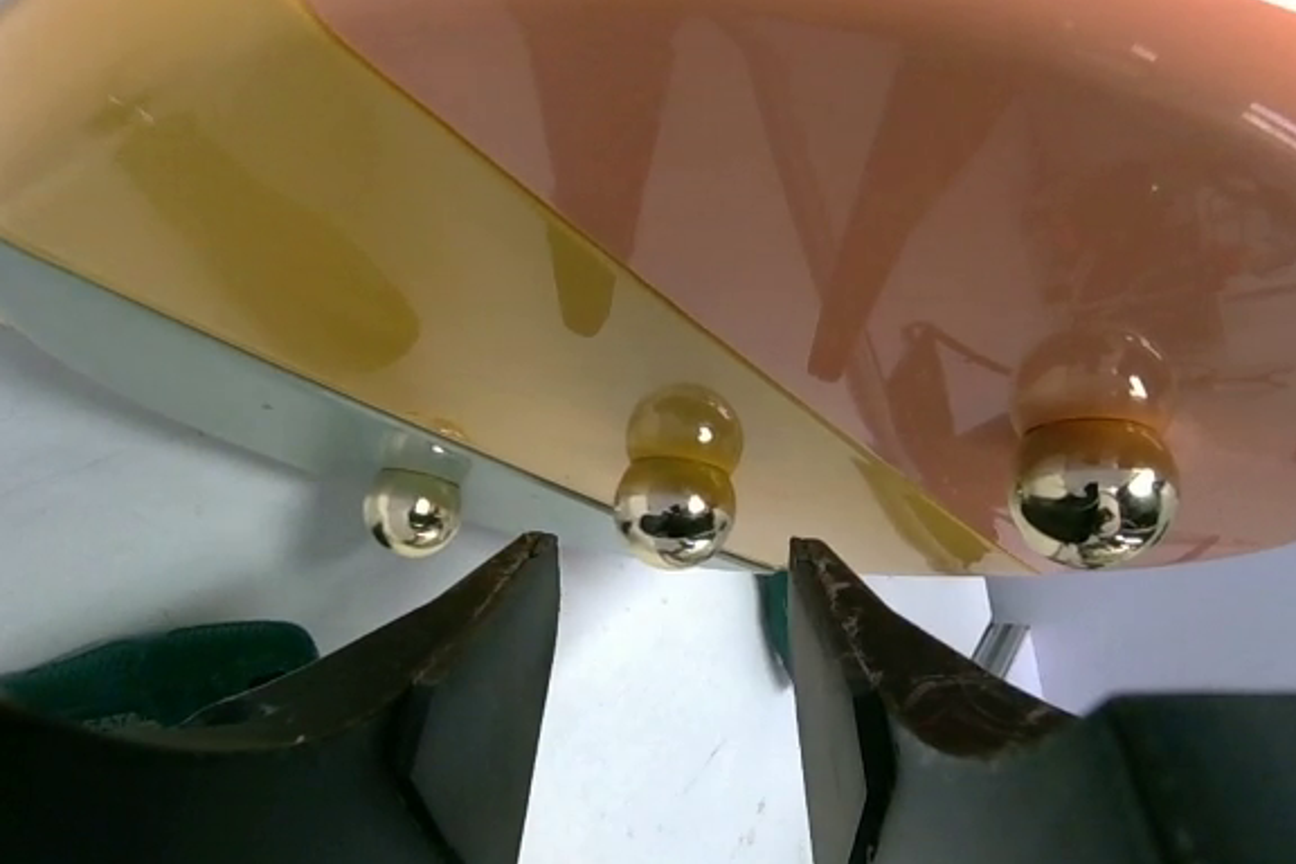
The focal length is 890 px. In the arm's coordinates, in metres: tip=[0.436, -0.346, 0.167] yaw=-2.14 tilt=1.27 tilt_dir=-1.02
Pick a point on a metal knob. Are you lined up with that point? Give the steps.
Metal knob: pixel (676, 507)
Spot straight below the gripper: (234, 561)
Error right in the picture ≈ 0.011 m
Error up in the picture ≈ 0.009 m
Picture right, in the arm's axes = (cos(yaw), sin(yaw)) = (cos(-2.14), sin(-2.14)) = (-0.539, -0.842)
Picture up, in the arm's axes = (-sin(yaw), cos(yaw)) = (0.842, -0.539)
Move = error right * picture right + error up * picture up = 0.011 * (-0.539, -0.842) + 0.009 * (0.842, -0.539) = (0.002, -0.014) m
New position = tip + move = (0.436, -0.346) + (0.002, -0.014) = (0.438, -0.360) m
Distance to move = sqrt(0.002^2 + (-0.014)^2) = 0.014 m
Lined up (within 0.02 m)? 0.014 < 0.02, so yes
